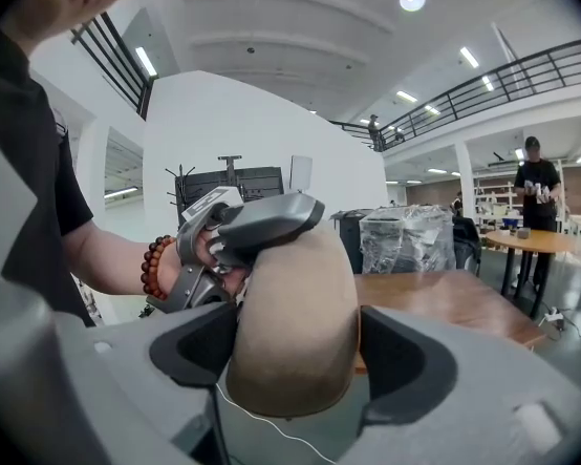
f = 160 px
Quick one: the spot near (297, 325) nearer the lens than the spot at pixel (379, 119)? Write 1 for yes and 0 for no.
1
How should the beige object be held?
Gently but firmly, from both sides.
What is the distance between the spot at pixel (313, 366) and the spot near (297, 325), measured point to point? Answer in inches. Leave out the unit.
1
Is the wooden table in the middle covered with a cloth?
No, its brown top is bare.
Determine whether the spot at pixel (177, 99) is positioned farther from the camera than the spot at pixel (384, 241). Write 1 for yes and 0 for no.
1
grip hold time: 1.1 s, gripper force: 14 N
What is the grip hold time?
1.1 s
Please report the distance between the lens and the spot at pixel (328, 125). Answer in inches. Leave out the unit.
84
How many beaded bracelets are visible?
One.
